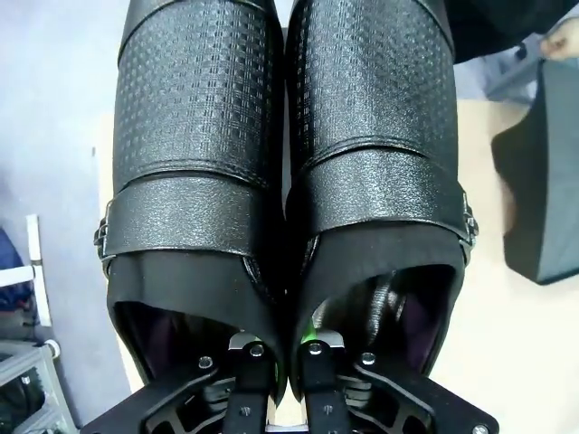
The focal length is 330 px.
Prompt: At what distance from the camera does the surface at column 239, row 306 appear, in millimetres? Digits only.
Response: 93

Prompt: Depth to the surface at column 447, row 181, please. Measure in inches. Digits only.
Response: 3.9

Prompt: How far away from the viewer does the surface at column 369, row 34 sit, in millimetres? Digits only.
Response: 103

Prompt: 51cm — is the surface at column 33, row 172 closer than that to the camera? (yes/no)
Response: no

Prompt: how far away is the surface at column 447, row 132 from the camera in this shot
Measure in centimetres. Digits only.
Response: 11.0

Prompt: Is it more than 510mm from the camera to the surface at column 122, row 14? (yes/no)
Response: yes

